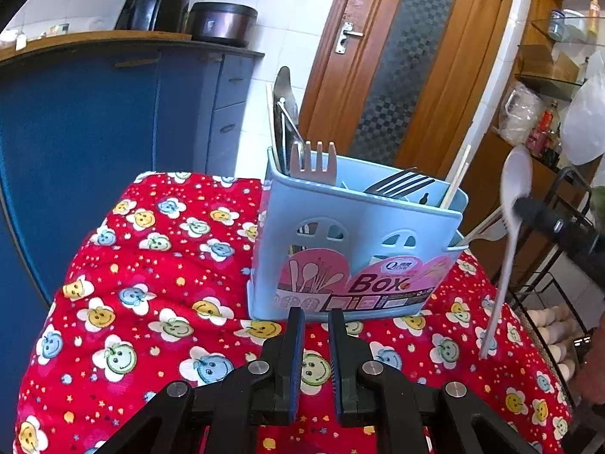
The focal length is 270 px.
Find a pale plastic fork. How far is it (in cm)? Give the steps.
Pixel: (305, 173)
Opposite edges: (290, 162), (336, 164)
Size in pixels = √((336 − 290)² + (164 − 162)²) = 46 px
Real size ≈ 2.5 cm
Depth = focal length × real size ÷ size in pixels = 270 × 2.5 ÷ 46 = 14.7 cm
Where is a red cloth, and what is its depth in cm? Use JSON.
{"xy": [140, 317], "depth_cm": 18.9}
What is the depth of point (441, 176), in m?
1.37
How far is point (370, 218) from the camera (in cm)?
16.9
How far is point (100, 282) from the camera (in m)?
0.20
